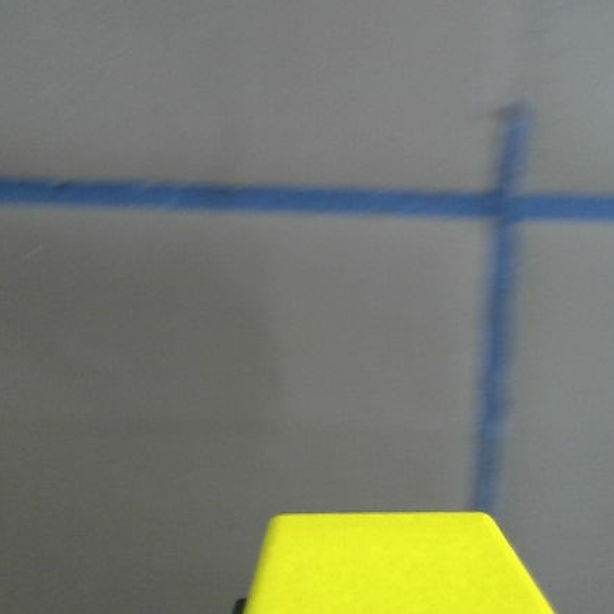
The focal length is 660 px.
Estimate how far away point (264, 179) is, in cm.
24.9
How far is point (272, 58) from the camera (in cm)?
25.0
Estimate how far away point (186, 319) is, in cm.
24.6
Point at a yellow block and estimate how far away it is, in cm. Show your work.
Position in the image: (328, 565)
Edges: (260, 563), (521, 563)
Size in pixels = 521 - 260 = 261 px
Actual size ≈ 5.0 cm
Distance = focal length × actual size / size in pixels = 660 × 5.0 / 261 = 12.6 cm
